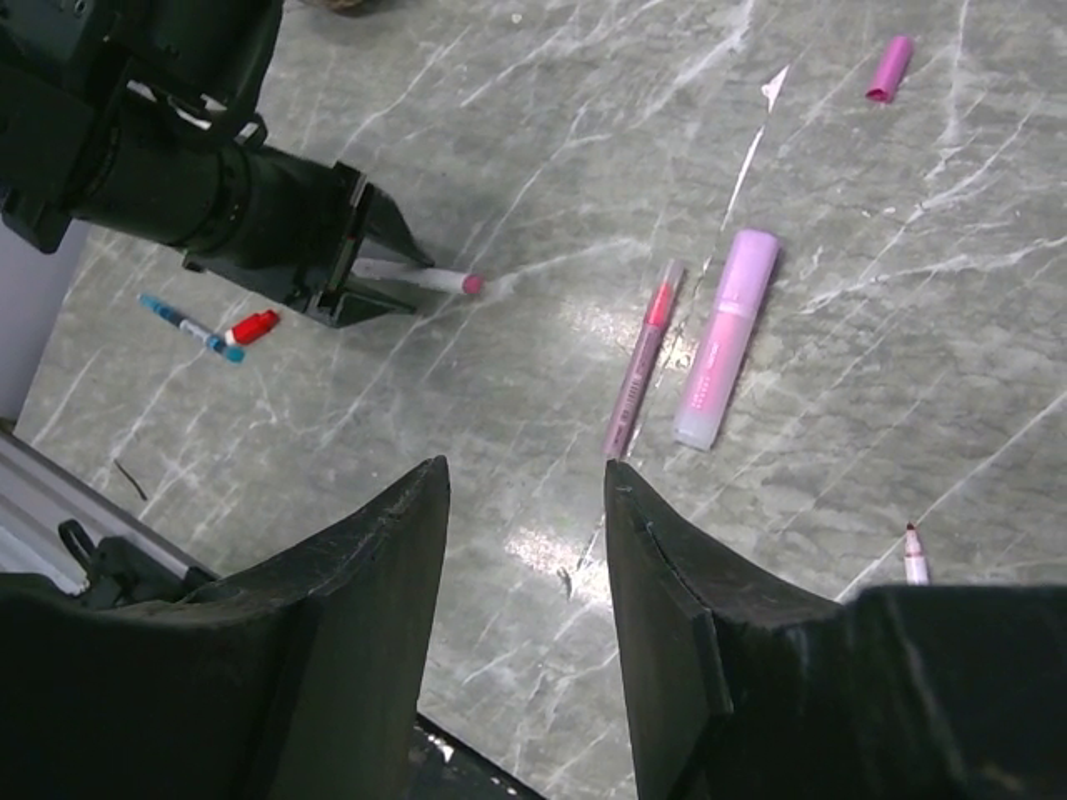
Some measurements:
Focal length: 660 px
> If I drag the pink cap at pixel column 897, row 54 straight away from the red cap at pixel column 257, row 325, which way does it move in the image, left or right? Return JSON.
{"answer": "right"}
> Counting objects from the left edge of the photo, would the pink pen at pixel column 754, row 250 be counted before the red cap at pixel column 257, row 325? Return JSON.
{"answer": "no"}
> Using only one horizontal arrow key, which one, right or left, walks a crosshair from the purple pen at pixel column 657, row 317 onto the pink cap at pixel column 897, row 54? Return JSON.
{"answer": "right"}
